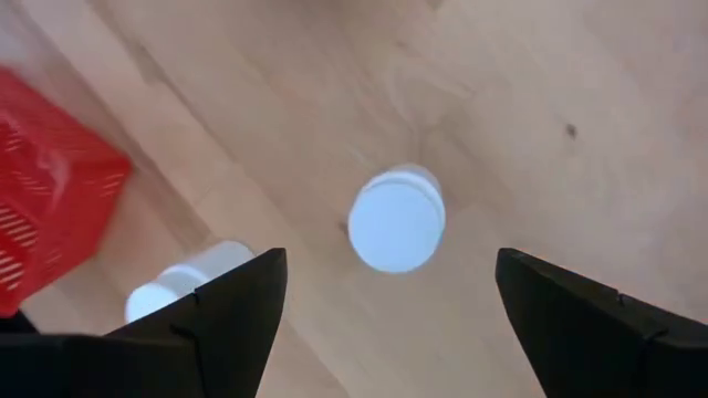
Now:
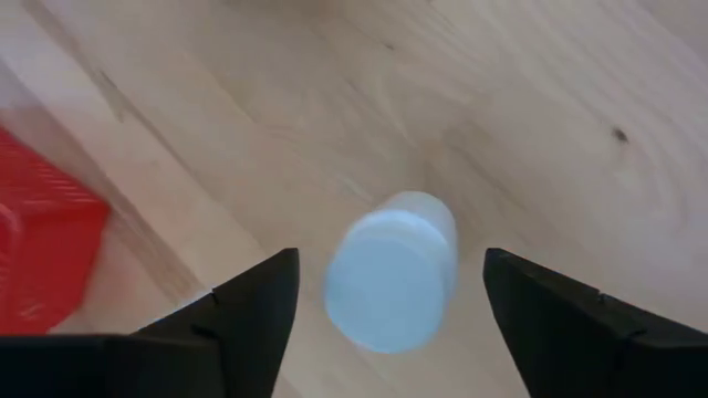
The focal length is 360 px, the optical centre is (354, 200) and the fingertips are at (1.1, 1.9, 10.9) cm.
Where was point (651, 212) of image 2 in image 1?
[591, 193]
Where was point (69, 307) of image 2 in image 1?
[83, 256]
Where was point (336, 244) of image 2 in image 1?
[344, 205]
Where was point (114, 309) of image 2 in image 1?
[127, 256]
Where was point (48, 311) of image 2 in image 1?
[63, 259]
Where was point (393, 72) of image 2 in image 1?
[401, 66]
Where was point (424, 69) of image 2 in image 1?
[427, 66]
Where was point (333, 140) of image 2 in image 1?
[345, 118]
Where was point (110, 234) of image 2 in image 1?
[129, 188]
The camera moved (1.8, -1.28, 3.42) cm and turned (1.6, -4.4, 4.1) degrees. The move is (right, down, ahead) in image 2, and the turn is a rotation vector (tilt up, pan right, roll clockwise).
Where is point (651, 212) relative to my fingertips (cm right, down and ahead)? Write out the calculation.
Match in image 1: (591, 193)
Lens distortion: small
With the camera's turn undone = (591, 193) rotated by (-1.6, 4.4, -4.1) degrees = (632, 184)
Disparity in y = 184 − 212 = -28 px
Pixels from centre = 184 − 200 = -16 px
Depth = (focal length × move down − pixels from centre × move ahead) / disparity = (360 × (-1.28) − (-16) × 3.42) / (-28) = (-460.8 − (-54.72)) / (-28) = -406.08 / (-28) = 14.5 cm
Right of the camera = (x − centre x) × depth / focal length = (651 − 354) × 14.5 / 360 = 12.0 cm
Down from the camera = (y − centre y) × depth / focal length = (212 − 200) × 14.5 / 360 = 0.5 cm
Offset = (right, down, depth) − fingertips = (12.0, 0.5, 14.5) − (1.1, 1.9, 10.9) = (10.9, -1.4, 3.6) cm
Between the fingers? no
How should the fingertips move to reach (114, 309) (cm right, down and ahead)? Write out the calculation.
Match in image 1: (127, 256)
Lens distortion: small
With the camera's turn undone = (127, 256) rotated by (-1.6, 4.4, -4.1) degrees = (168, 278)
Disparity in x = 168 − 114 = 54 px
Pixels from centre = 168 − 354 = -186 px
Depth = (focal length × move right − pixels from centre × move ahead) / disparity = (360 × 1.8 − (-186) × 3.42) / 54 = (648 − (-636.12)) / 54 = 1284.12 / 54 = 23.8 cm
Right of the camera ≈ -16.1 cm
Down from the camera ≈ 7.3 cm
Offset = (right, down, depth) − fingertips = (-16.1, 7.3, 23.8) − (1.1, 1.9, 10.9) = (-17.2, 5.4, 12.9) cm
Between the fingers? no
